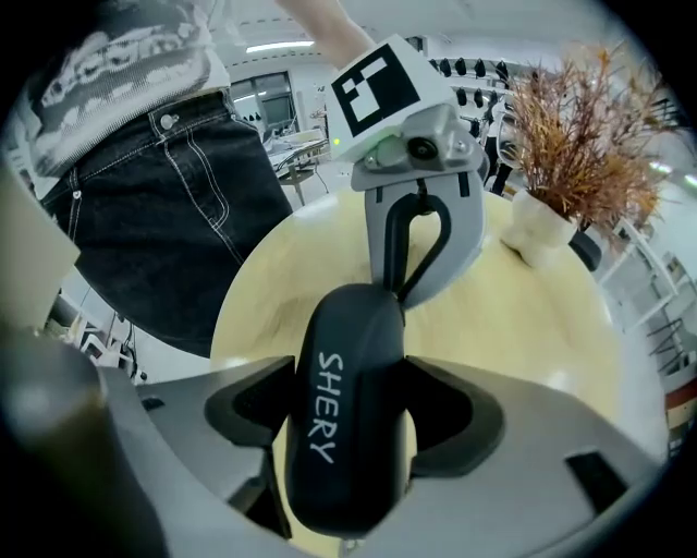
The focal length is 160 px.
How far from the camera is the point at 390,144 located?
94 millimetres

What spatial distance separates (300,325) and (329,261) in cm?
8.8

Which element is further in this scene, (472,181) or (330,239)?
(330,239)

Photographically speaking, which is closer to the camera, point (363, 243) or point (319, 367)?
point (319, 367)

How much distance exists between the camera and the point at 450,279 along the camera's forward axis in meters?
0.099

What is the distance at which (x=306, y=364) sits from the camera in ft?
0.319

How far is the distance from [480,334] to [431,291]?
0.076 m

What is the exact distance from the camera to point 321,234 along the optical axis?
0.802ft

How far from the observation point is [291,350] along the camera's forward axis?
0.454 ft

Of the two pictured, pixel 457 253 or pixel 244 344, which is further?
pixel 244 344

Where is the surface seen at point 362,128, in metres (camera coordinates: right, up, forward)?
(0.010, 0.103, 0.092)

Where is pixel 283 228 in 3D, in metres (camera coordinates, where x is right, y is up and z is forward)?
(-0.115, 0.084, 0.278)

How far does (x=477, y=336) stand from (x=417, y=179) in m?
0.142

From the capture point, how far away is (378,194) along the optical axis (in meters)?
0.125

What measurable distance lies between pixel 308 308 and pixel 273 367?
82 millimetres

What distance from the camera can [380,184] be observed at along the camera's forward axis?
0.118 m

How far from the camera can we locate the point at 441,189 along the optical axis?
0.090 m

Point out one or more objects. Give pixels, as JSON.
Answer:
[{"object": "white pot", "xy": [539, 235]}]
